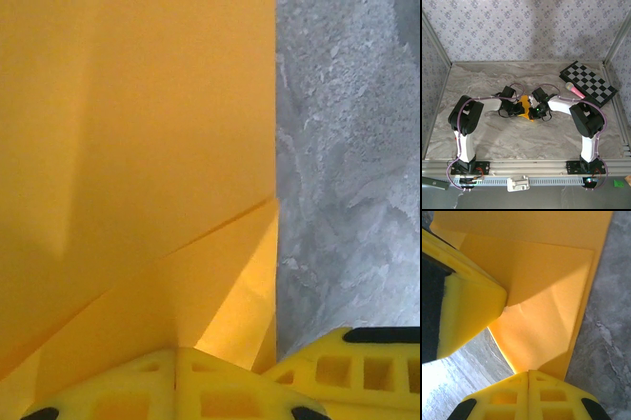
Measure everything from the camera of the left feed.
Check the distance from my fingertips to the paper at <48, 172>. Reply in plain English. I estimate 0.059 m.
